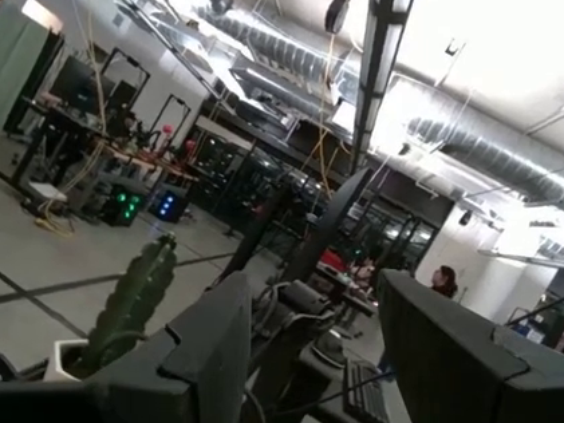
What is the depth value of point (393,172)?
541.9 centimetres
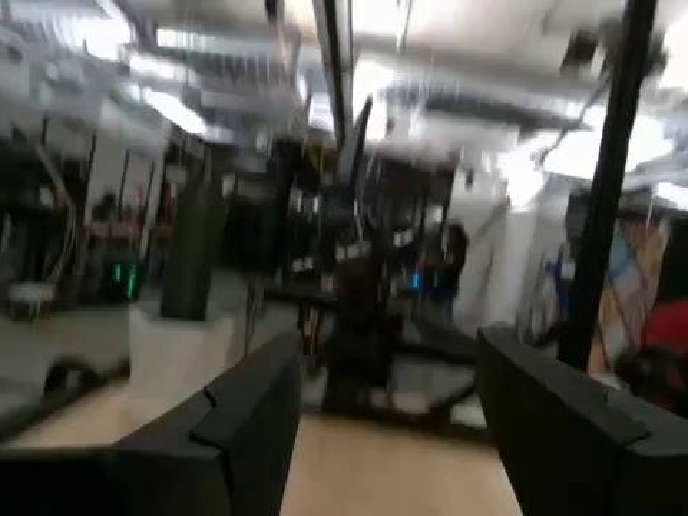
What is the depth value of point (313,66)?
466.4 centimetres
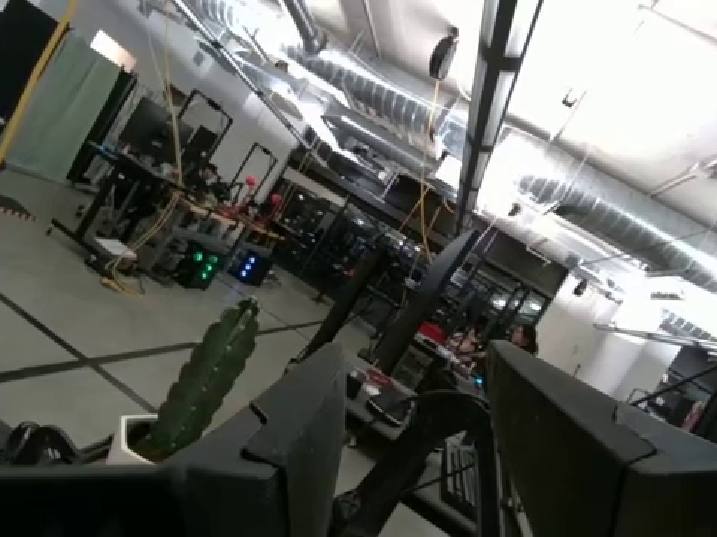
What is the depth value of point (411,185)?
564.0 centimetres
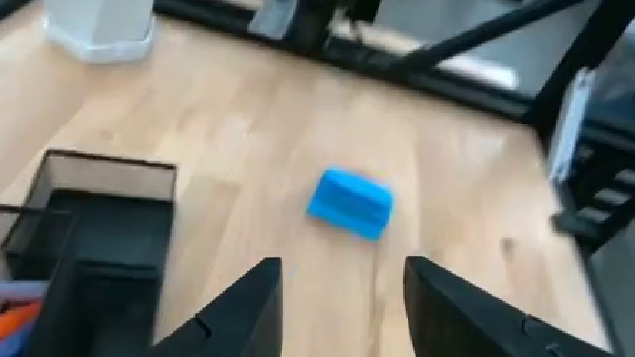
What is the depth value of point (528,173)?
62.9 centimetres
